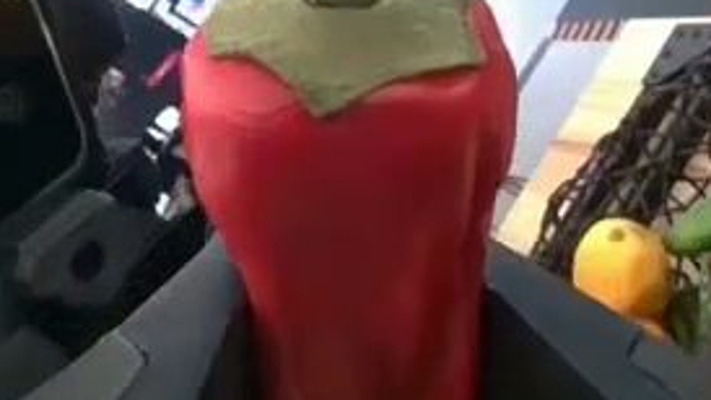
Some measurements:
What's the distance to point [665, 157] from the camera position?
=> Point [665, 157] sits 0.657 metres from the camera.
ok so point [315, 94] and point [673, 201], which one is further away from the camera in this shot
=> In terms of distance to the camera, between point [315, 94] and point [673, 201] the larger belongs to point [673, 201].
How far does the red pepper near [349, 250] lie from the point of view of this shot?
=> The red pepper near [349, 250] is at a depth of 0.081 metres.
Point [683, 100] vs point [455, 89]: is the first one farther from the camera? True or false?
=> True.
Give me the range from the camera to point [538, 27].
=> The depth at point [538, 27] is 3.020 metres.
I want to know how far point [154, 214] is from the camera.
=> From the lens, point [154, 214] is about 0.168 metres away.
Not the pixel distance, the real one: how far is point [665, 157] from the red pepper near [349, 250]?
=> Between point [665, 157] and the red pepper near [349, 250], the distance is 0.623 metres.
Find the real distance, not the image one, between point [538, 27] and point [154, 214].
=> From point [538, 27] to point [154, 214] it is 2.999 metres.
